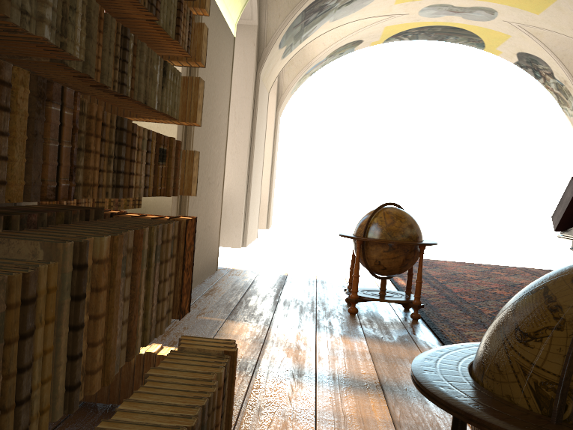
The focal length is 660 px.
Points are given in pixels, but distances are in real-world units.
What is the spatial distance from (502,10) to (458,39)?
4.27 m

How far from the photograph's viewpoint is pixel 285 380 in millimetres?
5206

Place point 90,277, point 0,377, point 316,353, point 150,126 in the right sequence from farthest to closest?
point 150,126 > point 316,353 > point 90,277 > point 0,377

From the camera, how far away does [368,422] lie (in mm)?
4407

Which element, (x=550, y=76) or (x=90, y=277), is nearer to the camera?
(x=90, y=277)

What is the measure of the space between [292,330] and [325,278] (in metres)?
4.64

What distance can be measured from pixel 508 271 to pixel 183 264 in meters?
13.0

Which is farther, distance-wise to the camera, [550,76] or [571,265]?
[550,76]

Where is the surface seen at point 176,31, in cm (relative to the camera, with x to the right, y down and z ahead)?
(-54, -89, 325)

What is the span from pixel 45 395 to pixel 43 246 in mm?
457

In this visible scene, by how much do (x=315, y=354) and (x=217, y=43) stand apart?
5287mm

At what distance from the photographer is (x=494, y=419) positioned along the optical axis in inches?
63.6

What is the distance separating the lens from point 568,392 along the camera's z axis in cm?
165

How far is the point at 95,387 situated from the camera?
2.41m

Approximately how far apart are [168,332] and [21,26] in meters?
5.18

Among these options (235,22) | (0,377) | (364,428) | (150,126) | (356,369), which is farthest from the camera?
(235,22)

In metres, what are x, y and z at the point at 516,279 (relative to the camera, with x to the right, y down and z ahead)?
(4.82, 1.34, 13.89)

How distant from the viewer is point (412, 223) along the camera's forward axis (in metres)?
8.37

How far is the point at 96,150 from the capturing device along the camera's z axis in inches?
88.7

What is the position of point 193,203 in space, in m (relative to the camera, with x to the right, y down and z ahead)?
(-1.23, -0.15, 8.77)

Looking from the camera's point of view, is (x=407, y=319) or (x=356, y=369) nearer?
(x=356, y=369)

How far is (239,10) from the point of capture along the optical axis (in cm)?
1117

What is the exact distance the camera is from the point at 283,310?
8204mm
